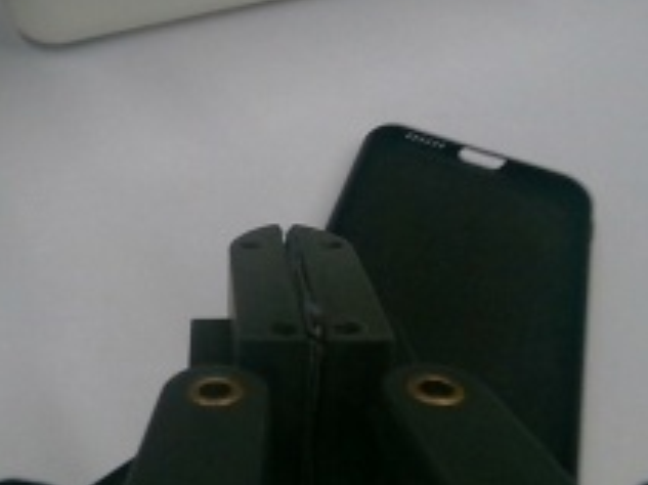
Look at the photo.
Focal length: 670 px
From where this photo was taken, how far away is the phone seen at <483, 287>? Use cm. No need to be exact. Just the number.
=> 21
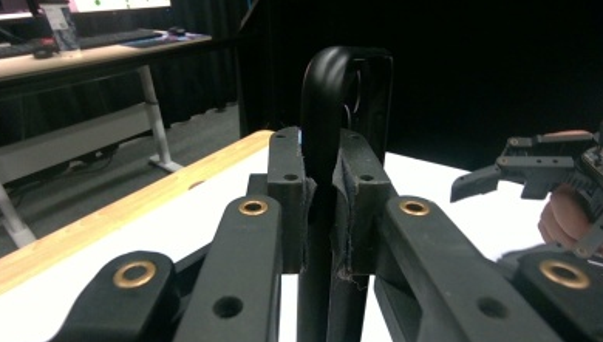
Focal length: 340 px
From where this photo was taken, how far away is the phone case seen at <336, 93>? Use cm. No need to be exact. Just the number.
=> 10
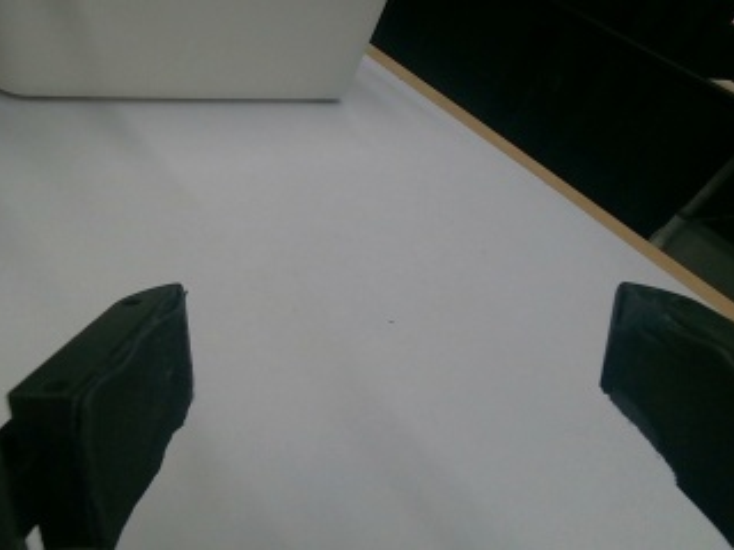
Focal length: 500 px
From where this photo was taken, how far away is the white bin seen at <168, 44>? Use cm. No need to be exact. Just the number.
=> 30
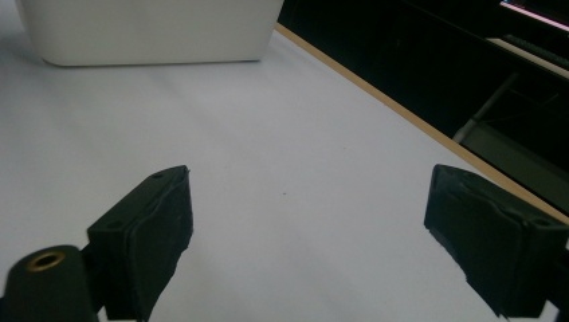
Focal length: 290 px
From where this photo was taken, how far away is the bin seen at <146, 34>? Use cm. No need to be exact. Just the number.
=> 30
